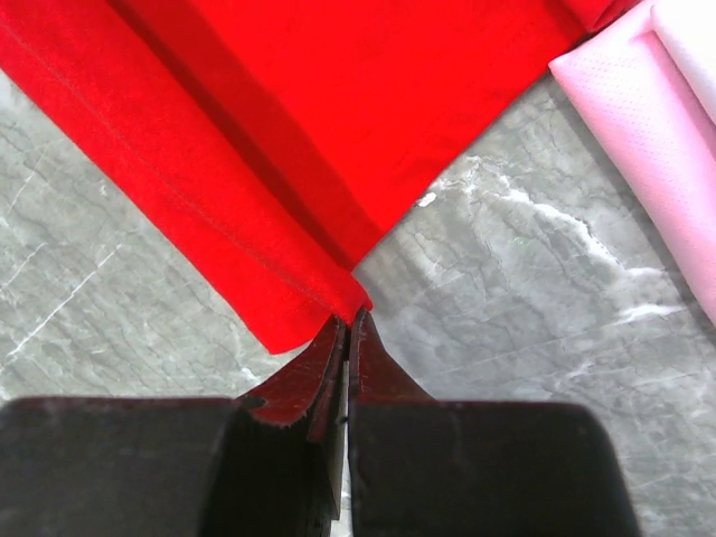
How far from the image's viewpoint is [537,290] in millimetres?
164

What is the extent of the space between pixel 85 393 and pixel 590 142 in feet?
0.786

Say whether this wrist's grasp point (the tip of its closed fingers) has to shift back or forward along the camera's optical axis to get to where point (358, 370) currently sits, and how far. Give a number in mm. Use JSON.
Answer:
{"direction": "back", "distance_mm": 57}

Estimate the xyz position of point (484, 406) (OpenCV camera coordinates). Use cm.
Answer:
(0.9, 1.1, 3.4)

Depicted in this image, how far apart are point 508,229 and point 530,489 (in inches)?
5.42

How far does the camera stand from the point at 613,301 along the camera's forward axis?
0.532ft

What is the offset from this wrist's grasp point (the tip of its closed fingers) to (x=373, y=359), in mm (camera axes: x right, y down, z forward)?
(7, 3, -50)

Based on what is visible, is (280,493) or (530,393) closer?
(280,493)

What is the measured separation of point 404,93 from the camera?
14.5cm

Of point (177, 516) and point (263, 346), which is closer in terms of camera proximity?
point (177, 516)

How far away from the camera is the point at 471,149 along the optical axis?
151mm

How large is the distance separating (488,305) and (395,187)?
5.8 cm

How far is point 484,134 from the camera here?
14.9cm

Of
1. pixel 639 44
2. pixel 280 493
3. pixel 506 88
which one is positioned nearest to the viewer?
pixel 280 493

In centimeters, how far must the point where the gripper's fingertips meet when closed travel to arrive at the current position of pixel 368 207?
4.1

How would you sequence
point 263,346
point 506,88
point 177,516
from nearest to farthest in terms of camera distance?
1. point 177,516
2. point 506,88
3. point 263,346

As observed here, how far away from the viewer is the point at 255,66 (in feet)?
0.485

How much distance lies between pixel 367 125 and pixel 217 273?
80 mm

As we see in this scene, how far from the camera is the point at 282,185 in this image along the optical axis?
0.160 meters

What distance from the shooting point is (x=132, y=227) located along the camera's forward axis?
0.578 ft

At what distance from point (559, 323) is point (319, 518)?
125mm

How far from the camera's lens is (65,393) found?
8.21 inches

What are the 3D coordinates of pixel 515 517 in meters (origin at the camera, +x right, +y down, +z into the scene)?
(0.010, 0.017, 0.029)

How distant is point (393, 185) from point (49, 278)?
154 millimetres

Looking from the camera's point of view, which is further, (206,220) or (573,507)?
(206,220)

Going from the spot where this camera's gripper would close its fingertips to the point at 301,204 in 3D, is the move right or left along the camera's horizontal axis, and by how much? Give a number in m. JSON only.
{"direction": "left", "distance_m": 0.019}

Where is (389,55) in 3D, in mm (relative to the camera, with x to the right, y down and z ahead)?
(7, -68, 141)
